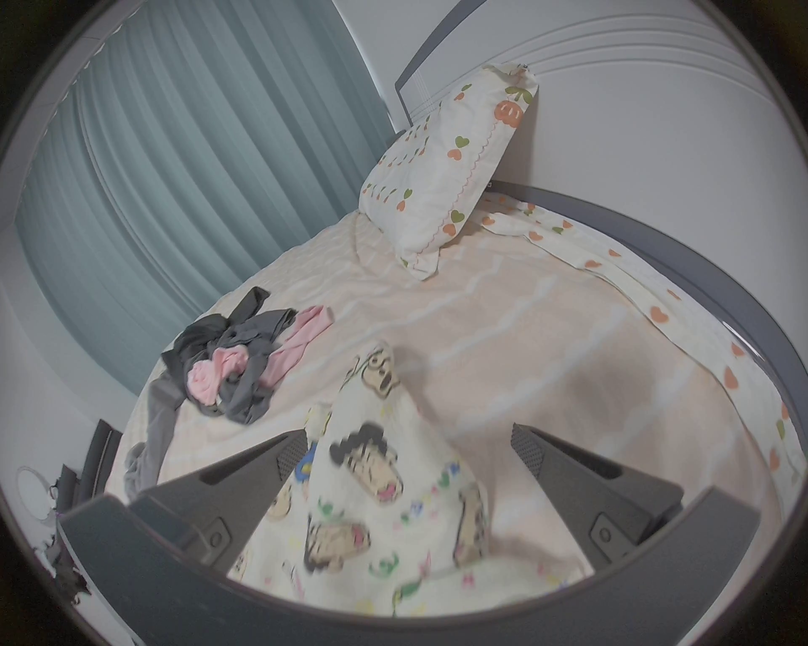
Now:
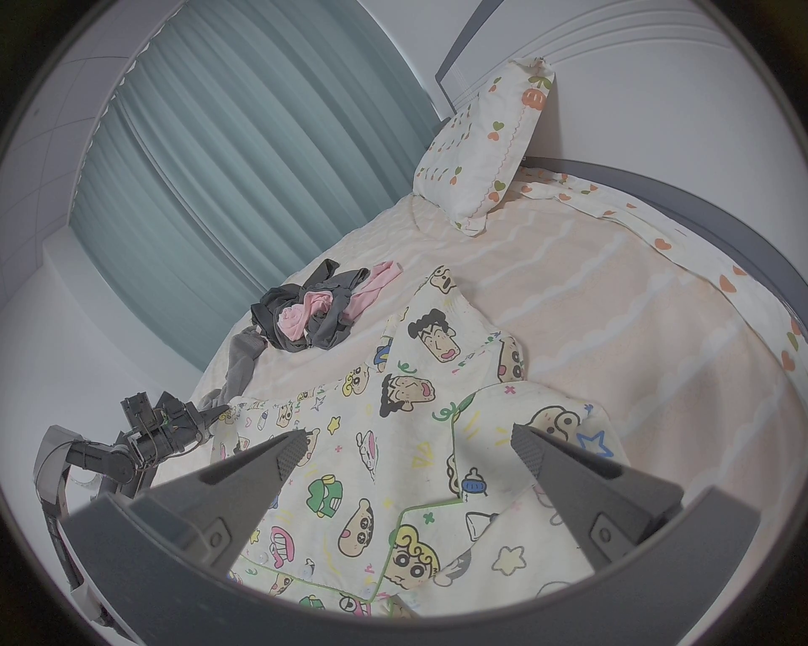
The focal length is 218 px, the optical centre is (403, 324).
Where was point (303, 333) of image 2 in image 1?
[216, 400]
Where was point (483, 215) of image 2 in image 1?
[435, 251]
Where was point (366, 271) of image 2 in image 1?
[293, 314]
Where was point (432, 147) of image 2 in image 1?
[383, 161]
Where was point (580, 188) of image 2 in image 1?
[551, 223]
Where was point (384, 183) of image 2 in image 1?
[330, 196]
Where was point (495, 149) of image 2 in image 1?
[456, 171]
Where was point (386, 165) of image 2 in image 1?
[334, 177]
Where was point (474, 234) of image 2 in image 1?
[424, 277]
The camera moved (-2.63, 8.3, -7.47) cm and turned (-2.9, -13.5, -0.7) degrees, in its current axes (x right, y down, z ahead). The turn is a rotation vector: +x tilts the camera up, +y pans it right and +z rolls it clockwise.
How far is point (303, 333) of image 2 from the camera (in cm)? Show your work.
Match in image 1: (216, 400)
Lens distortion: too large to triangulate
Estimated depth: about 42.0 cm
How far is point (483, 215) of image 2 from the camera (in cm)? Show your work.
Match in image 1: (435, 251)
Lens distortion: too large to triangulate
Estimated depth: about 40.4 cm
